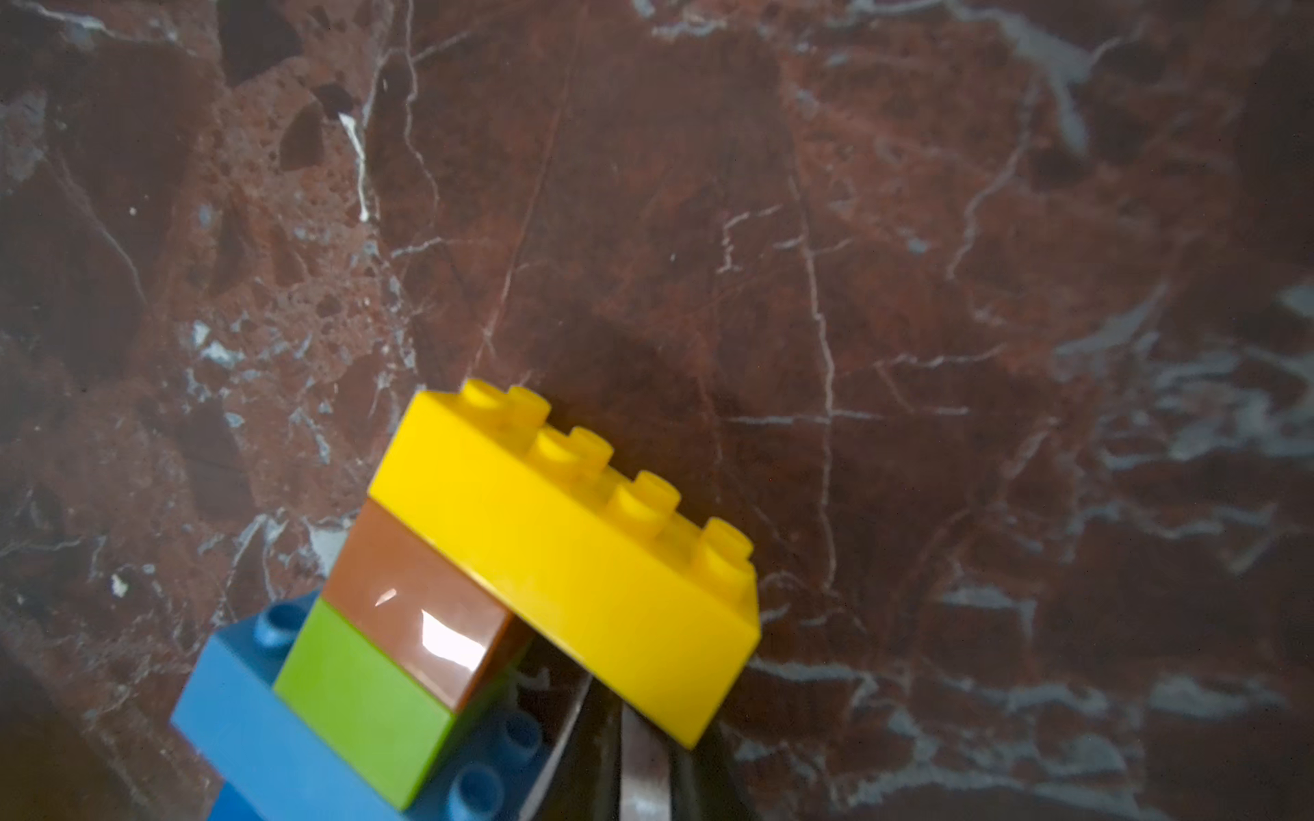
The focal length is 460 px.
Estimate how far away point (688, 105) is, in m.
0.098
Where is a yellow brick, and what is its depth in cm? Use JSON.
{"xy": [636, 588], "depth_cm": 6.7}
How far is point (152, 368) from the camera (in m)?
0.130
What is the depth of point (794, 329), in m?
0.093
